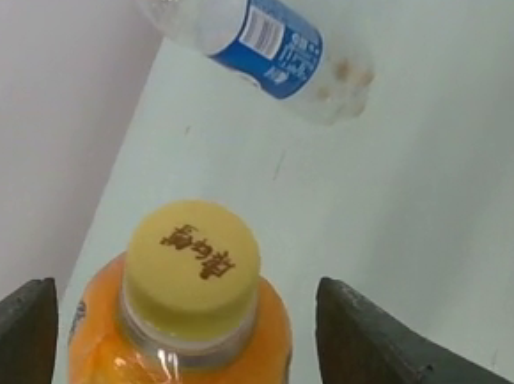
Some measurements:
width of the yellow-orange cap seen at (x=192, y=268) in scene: 1 inch
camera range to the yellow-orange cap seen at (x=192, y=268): 6 inches
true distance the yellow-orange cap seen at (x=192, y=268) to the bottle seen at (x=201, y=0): 12 inches
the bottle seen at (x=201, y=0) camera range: 17 inches
